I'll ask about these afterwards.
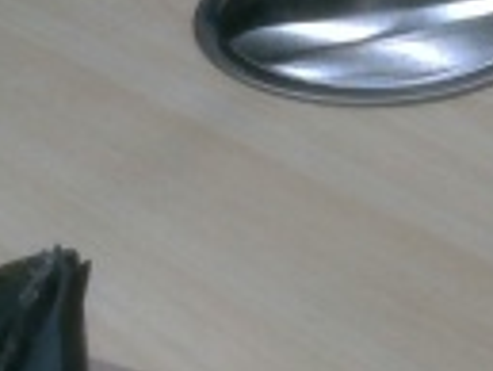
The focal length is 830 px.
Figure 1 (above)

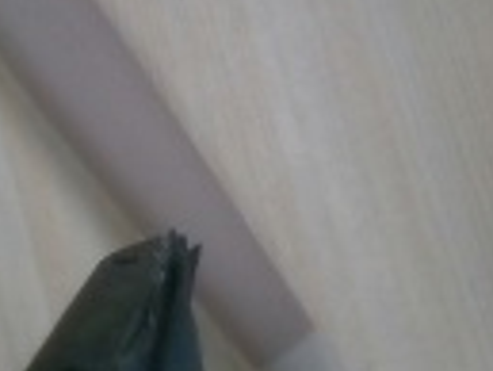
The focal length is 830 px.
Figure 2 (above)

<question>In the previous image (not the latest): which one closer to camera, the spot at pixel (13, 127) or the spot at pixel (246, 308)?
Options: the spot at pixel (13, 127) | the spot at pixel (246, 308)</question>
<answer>the spot at pixel (246, 308)</answer>
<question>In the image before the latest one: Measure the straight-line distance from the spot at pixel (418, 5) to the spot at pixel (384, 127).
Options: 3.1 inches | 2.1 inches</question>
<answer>3.1 inches</answer>
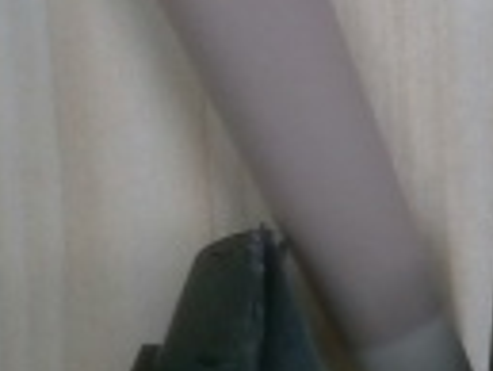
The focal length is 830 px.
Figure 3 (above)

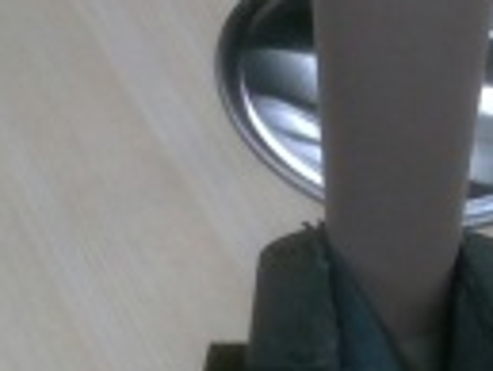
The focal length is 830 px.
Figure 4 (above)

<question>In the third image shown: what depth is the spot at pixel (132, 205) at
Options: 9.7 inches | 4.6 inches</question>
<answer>4.6 inches</answer>
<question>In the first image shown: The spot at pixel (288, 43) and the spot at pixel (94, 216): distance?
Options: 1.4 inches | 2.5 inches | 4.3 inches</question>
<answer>4.3 inches</answer>
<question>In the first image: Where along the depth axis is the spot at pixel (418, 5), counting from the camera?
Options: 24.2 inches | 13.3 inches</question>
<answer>13.3 inches</answer>
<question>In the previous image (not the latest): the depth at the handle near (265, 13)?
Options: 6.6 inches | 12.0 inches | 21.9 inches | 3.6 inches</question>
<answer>3.6 inches</answer>
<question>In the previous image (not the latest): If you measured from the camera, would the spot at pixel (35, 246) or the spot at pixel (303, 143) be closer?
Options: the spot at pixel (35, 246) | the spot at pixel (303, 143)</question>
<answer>the spot at pixel (303, 143)</answer>
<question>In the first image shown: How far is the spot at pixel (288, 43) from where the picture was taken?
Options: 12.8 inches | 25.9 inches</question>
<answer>12.8 inches</answer>
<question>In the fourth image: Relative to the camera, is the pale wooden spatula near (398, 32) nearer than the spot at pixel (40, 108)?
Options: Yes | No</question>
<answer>Yes</answer>
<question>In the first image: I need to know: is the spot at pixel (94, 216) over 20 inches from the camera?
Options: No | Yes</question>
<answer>No</answer>
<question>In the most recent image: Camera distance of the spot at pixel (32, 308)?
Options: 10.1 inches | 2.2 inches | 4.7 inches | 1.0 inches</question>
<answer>10.1 inches</answer>
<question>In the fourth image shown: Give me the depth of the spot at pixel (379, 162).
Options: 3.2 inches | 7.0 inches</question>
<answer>3.2 inches</answer>
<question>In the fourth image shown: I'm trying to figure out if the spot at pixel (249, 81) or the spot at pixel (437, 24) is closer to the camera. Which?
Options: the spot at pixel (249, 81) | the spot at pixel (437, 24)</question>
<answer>the spot at pixel (437, 24)</answer>
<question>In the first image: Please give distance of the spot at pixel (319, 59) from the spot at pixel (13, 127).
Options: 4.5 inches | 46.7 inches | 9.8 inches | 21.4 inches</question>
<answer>4.5 inches</answer>
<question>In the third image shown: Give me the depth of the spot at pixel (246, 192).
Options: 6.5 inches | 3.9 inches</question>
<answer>3.9 inches</answer>
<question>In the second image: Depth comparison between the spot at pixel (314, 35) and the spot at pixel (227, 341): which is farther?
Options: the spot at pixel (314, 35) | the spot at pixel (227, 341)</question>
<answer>the spot at pixel (314, 35)</answer>
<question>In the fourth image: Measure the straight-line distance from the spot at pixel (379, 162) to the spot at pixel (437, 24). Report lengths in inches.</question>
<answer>0.6 inches</answer>
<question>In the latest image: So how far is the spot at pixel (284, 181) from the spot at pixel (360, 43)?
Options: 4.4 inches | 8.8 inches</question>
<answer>8.8 inches</answer>
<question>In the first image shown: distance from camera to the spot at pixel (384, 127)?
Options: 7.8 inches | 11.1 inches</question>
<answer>11.1 inches</answer>
